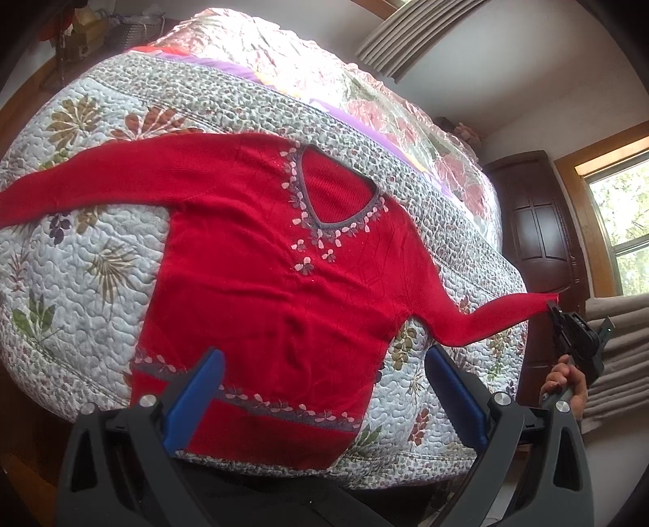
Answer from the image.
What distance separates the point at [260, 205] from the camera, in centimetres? 39.0
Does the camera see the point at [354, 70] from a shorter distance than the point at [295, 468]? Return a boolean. False
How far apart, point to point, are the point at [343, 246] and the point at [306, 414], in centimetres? 29.6
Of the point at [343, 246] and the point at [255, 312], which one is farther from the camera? point at [343, 246]
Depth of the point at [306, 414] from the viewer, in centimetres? 35.5
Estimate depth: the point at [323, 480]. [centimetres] 39.1
